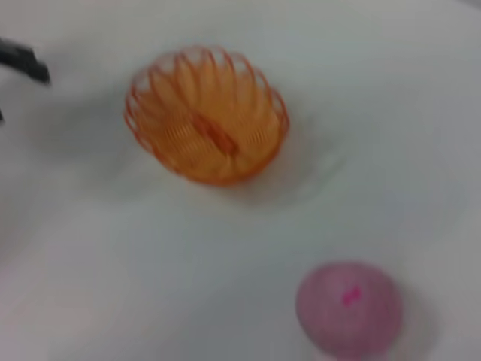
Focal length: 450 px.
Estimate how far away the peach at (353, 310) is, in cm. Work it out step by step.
Real span ≈ 6.9 cm
Opposite edges: (296, 310), (403, 310)
Span in pixels = 403 - 296 = 107 px
Distance = focal length × real span / span in pixels = 450 × 6.9 / 107 = 29.0 cm
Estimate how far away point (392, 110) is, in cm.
40.6
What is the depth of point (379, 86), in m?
0.425
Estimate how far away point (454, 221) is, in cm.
33.7
